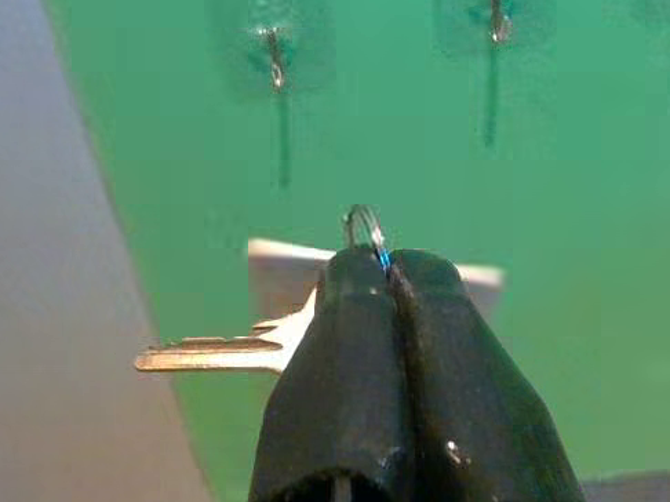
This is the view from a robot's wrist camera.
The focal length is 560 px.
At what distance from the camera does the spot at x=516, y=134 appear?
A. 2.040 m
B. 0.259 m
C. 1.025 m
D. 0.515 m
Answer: B
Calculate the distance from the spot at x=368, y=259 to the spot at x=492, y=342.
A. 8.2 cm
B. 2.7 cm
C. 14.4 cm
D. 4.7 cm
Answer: B
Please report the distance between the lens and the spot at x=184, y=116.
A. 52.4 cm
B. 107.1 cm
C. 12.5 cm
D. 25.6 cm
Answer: D
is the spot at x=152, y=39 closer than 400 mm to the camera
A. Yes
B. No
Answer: A
